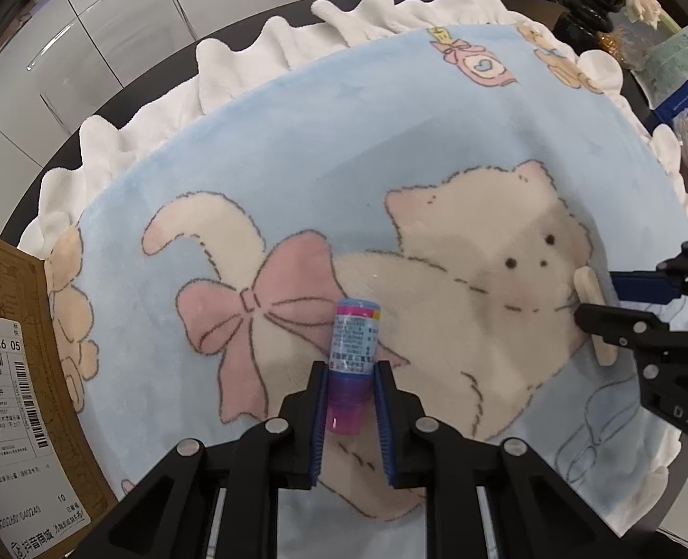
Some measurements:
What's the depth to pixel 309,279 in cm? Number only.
14
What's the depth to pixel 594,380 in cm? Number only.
12
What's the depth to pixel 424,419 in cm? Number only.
8
